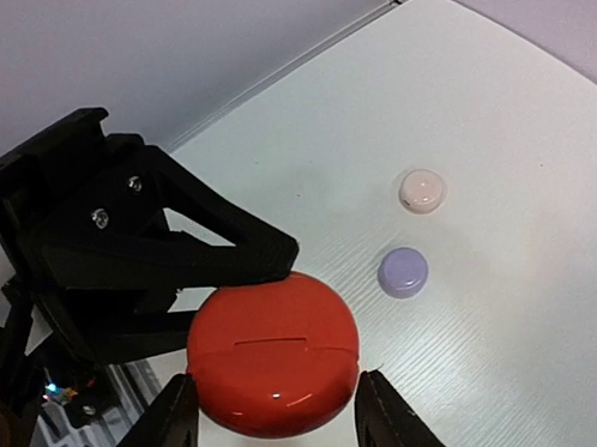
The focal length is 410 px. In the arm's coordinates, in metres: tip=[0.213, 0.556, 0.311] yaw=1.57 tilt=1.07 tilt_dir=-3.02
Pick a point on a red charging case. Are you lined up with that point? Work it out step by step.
Red charging case: at (271, 345)
Spot straight below the gripper: (276, 392)
Error right in the picture ≈ -0.002 m
Error up in the picture ≈ 0.013 m
Picture right, in the arm's axes = (cos(yaw), sin(yaw)) = (cos(1.57), sin(1.57)) = (0.001, 1.000)
Picture up, in the arm's axes = (-sin(yaw), cos(yaw)) = (-1.000, 0.001)
Move = error right * picture right + error up * picture up = -0.002 * (0.001, 1.000) + 0.013 * (-1.000, 0.001) = (-0.013, -0.002) m
New position = tip + move = (0.213, 0.556) + (-0.013, -0.002) = (0.200, 0.554) m
Length of the move = sqrt((-0.013)^2 + (-0.002)^2) = 0.013 m
Lined up (within 0.02 m)? 0.013 < 0.02, so yes
